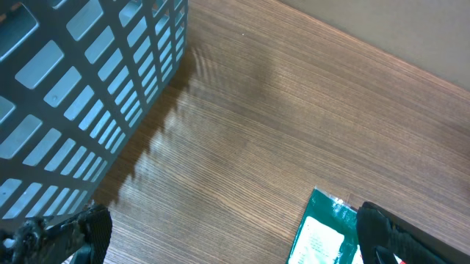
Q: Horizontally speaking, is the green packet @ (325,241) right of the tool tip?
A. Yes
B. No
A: A
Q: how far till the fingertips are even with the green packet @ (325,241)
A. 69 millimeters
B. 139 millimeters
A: B
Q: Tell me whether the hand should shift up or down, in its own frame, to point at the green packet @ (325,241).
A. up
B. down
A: B
